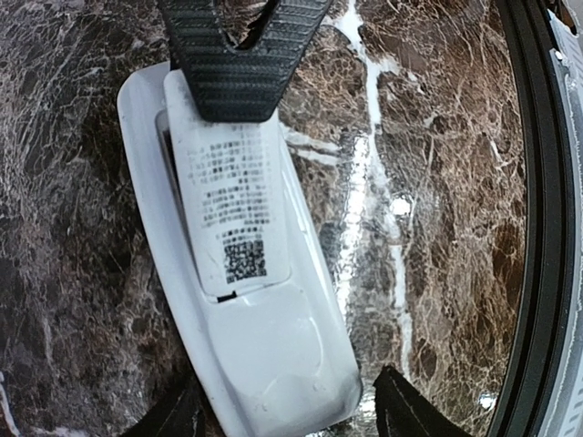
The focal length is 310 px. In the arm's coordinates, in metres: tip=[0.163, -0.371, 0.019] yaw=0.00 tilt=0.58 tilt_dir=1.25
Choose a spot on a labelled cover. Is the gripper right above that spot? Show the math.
Labelled cover: pixel (228, 199)
Spot straight below the gripper: (291, 385)
Offset right in the picture ≈ -0.020 m
Offset up in the picture ≈ 0.055 m
Picture right, in the arm's axes = (cos(yaw), sin(yaw)) = (cos(0.00), sin(0.00)) = (1.000, 0.000)
Picture up, in the arm's axes = (-sin(yaw), cos(yaw)) = (0.000, 1.000)
Move = offset right · picture right + offset up · picture up = -0.020 · (1.000, 0.000) + 0.055 · (0.000, 1.000) = (-0.020, 0.055) m
New position = tip + move = (0.163, -0.371) + (-0.020, 0.055) = (0.143, -0.316) m
Distance to move = √((-0.020)² + 0.055²) = 0.059 m
Lined up (within 0.02 m)? 0.059 ≥ 0.02, so no
